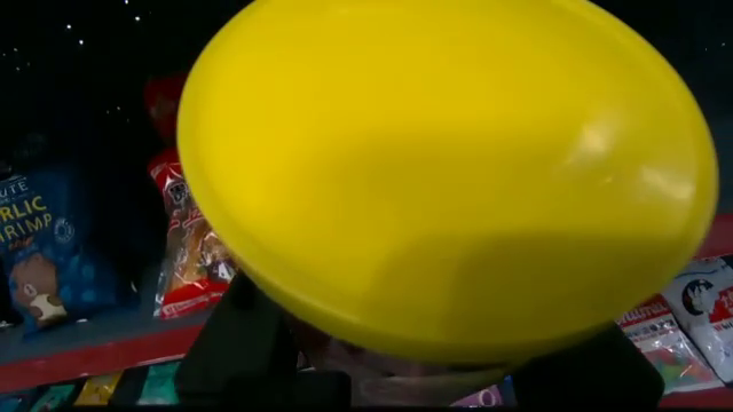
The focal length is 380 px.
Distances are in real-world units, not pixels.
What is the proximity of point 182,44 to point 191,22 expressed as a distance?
38 millimetres

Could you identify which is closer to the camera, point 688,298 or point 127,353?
point 127,353

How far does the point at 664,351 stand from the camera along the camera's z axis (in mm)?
614

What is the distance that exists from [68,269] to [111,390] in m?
0.606

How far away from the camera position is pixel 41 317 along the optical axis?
52.3cm

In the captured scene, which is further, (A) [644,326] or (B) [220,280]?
(A) [644,326]

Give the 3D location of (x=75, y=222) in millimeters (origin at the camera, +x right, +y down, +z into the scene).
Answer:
(-418, 11, 520)

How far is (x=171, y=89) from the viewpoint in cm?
57.4

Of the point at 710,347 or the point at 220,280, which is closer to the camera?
the point at 220,280

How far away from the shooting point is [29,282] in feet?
1.695

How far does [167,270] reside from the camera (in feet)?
1.640

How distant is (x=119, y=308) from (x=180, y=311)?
12.5 cm

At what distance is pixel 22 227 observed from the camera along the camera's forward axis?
1.697 feet

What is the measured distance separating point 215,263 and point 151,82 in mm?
329

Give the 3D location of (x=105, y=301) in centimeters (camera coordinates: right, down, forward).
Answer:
(-37.8, 12.5, 52.7)

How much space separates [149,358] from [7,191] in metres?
0.312

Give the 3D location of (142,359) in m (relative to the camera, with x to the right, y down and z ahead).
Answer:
(-0.302, 0.193, 0.489)

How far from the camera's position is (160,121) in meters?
0.588

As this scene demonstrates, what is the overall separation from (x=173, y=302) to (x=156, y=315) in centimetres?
4.1

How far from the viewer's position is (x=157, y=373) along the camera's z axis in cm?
91.5

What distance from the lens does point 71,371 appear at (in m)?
0.511
